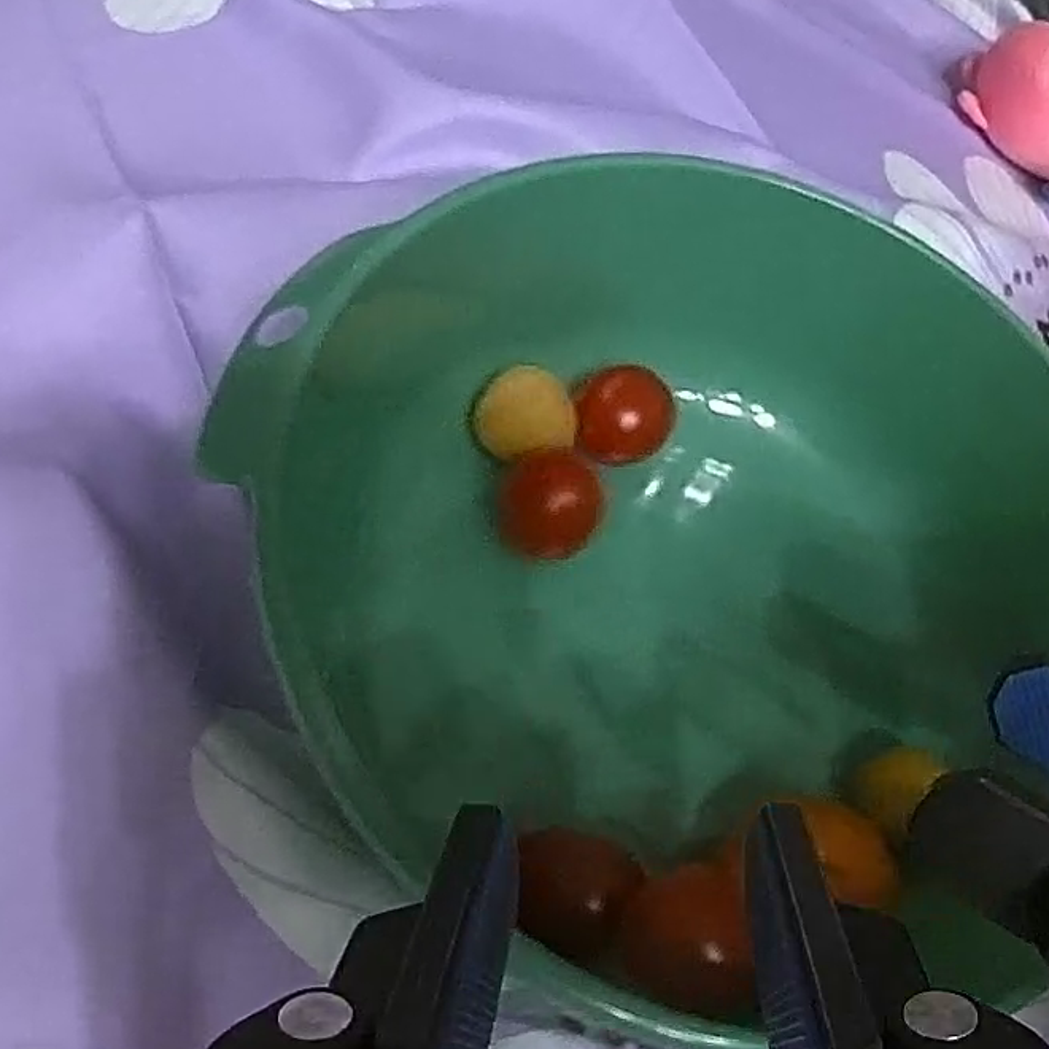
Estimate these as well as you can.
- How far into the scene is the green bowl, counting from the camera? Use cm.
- ~28.3 centimeters
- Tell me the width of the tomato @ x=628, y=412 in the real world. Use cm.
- ~2.6 centimeters
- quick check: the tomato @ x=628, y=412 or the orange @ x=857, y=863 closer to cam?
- The orange
